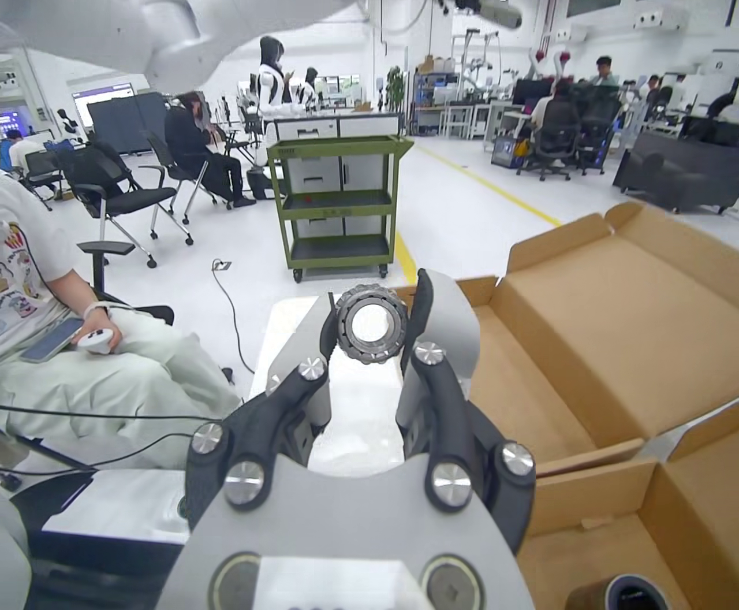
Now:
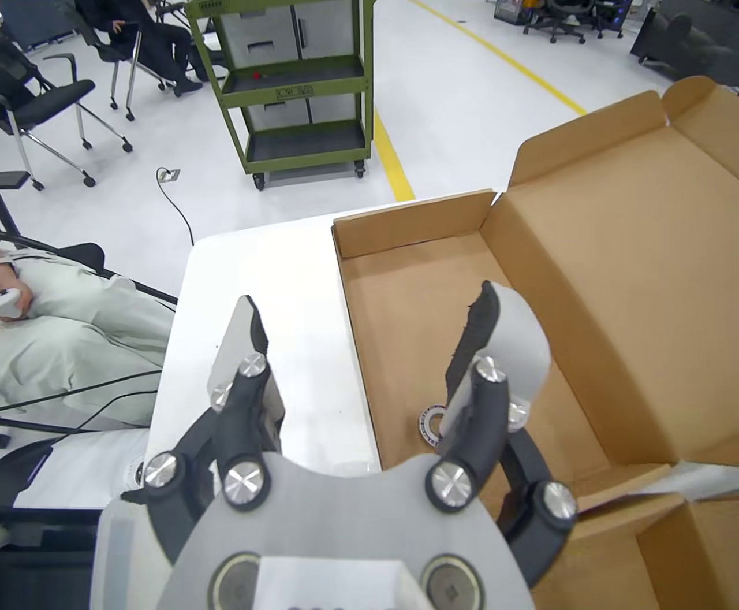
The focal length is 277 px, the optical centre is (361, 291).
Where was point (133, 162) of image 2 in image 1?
[192, 253]
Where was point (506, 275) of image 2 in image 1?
[511, 332]
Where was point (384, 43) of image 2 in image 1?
[403, 180]
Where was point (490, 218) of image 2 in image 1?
[495, 295]
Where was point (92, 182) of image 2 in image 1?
[154, 265]
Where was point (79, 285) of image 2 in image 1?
[163, 331]
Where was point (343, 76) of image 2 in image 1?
[375, 203]
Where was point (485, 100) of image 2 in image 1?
[487, 223]
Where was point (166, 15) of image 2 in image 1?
[232, 149]
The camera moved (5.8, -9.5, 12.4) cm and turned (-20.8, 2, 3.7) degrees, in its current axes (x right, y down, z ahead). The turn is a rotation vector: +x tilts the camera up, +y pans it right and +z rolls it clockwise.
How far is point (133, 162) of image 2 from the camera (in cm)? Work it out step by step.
In image 1: (192, 253)
Lens distortion: too large to triangulate
Depth by eye ≈ 173.2 cm
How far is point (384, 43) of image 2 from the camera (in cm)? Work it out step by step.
In image 1: (403, 180)
Lens distortion: too large to triangulate
Depth by eye ≈ 253.5 cm
